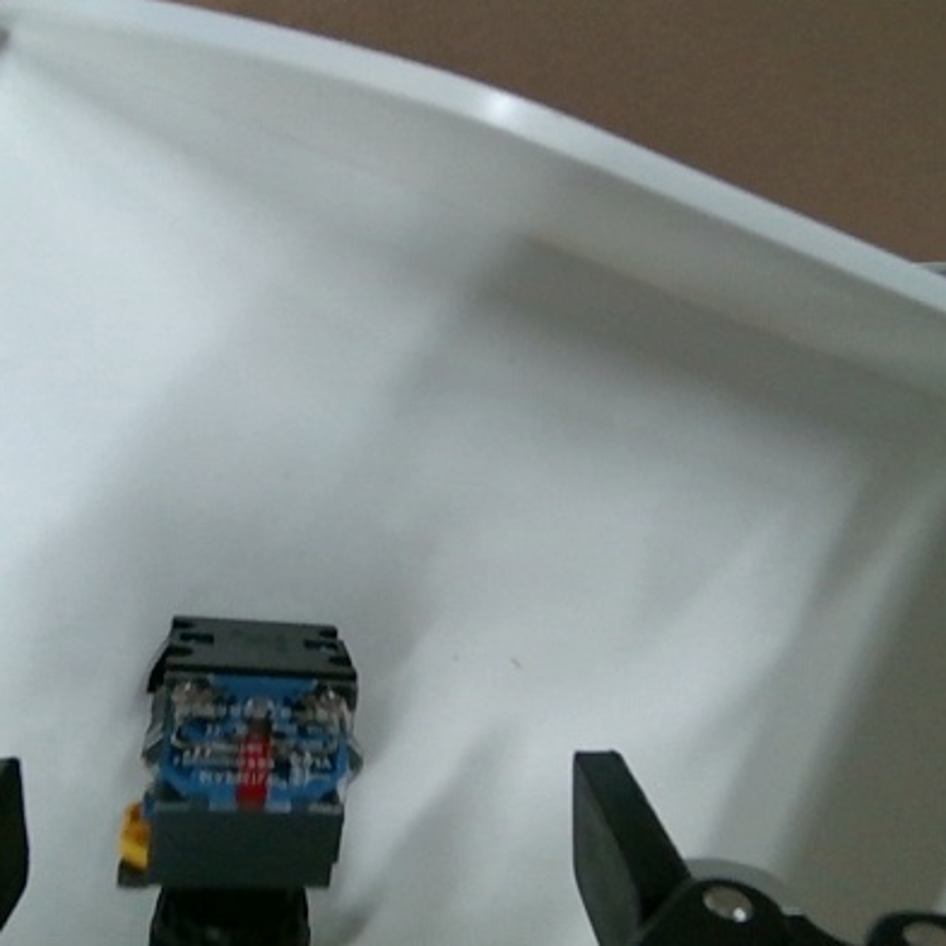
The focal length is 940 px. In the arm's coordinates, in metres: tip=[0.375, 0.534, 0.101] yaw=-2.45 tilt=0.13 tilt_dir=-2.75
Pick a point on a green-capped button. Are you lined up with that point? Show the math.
Green-capped button: at (251, 752)
Where the gripper would land: (298, 768)
Error right in the image ≈ -0.008 m
Error up in the image ≈ 0.004 m
Image right, in the arm's axes = (cos(yaw), sin(yaw)) = (cos(-2.45), sin(-2.45)) = (-0.770, -0.638)
Image up, in the arm's axes = (-sin(yaw), cos(yaw)) = (0.638, -0.770)
Move = error right × image right + error up × image up = -0.008 × (-0.770, -0.638) + 0.004 × (0.638, -0.770) = (0.009, 0.002) m
New position = tip + move = (0.375, 0.534) + (0.009, 0.002) = (0.384, 0.536) m
Distance to move = √(0.009² + 0.002²) = 0.009 m
Lined up (within 0.02 m)? 0.009 < 0.02, so yes
